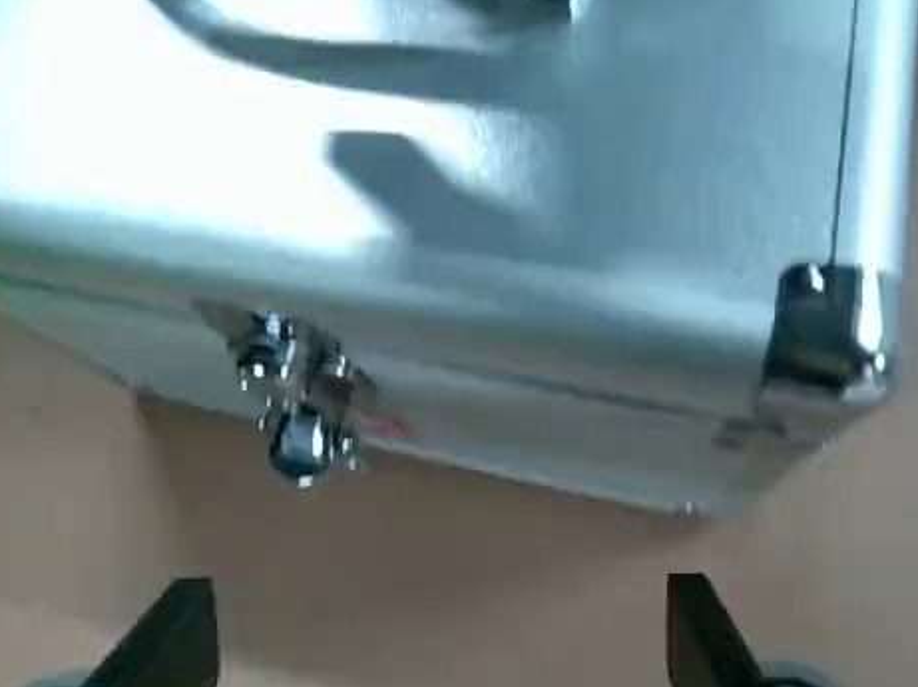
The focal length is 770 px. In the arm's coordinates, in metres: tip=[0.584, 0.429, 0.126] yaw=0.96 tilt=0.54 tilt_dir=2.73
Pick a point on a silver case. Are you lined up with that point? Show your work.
Silver case: pixel (152, 74)
Going straight down, the gripper lands at: (510, 612)
Error right in the picture ≈ -0.063 m
Error up in the picture ≈ 0.105 m
Picture right, in the arm's axes = (cos(yaw), sin(yaw)) = (cos(0.96), sin(0.96)) = (0.574, 0.819)
Picture up, in the arm's axes = (-sin(yaw), cos(yaw)) = (-0.819, 0.574)
Move = error right × picture right + error up × picture up = -0.063 × (0.574, 0.819) + 0.105 × (-0.819, 0.574) = (-0.122, 0.009) m
New position = tip + move = (0.584, 0.429) + (-0.122, 0.009) = (0.462, 0.438) m
Length of the move = √((-0.122)² + 0.009²) = 0.122 m
Lined up (within 0.02 m)? 0.122 ≥ 0.02, so no
